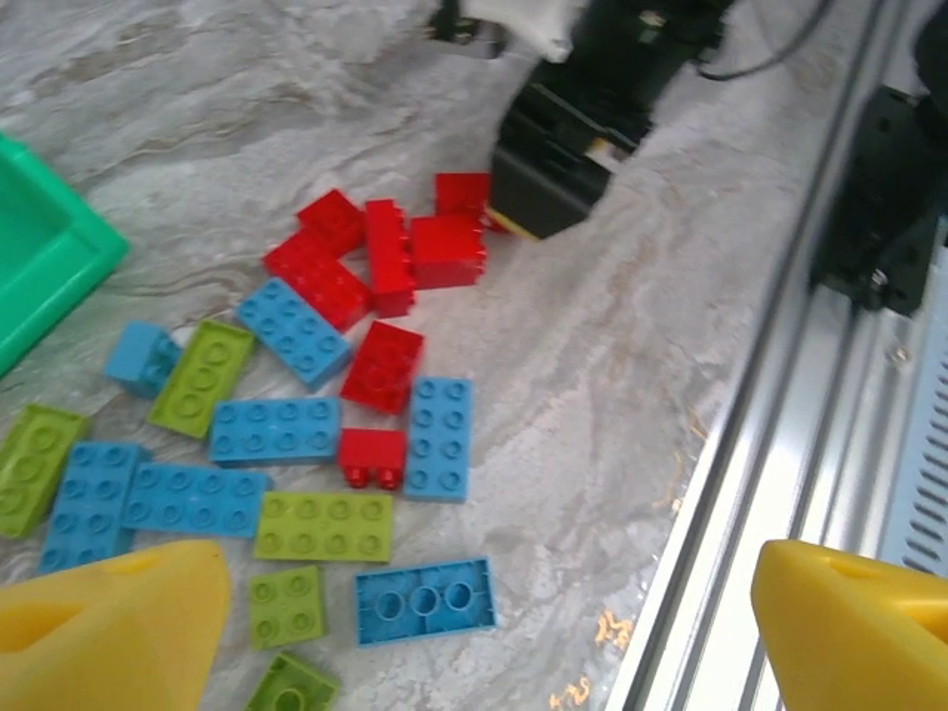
(1) Tap the lime green brick located at x=205, y=374 on its left side, camera view. Does the lime green brick located at x=205, y=374 end up farther or closer, relative to the blue brick located at x=446, y=599?
Options: closer | farther
Solution: closer
(2) To make space for a caption beside the blue brick located at x=446, y=599, away from the lime green brick located at x=205, y=374, should the image be padded on the left or right edge?
Options: right | left
Solution: right
(3) Viewing this photo on a small screen that starts at the top and scrolls down, which of the blue brick located at x=446, y=599 or the lime green brick located at x=205, y=374 comes into view first?
Options: the blue brick | the lime green brick
Solution: the lime green brick
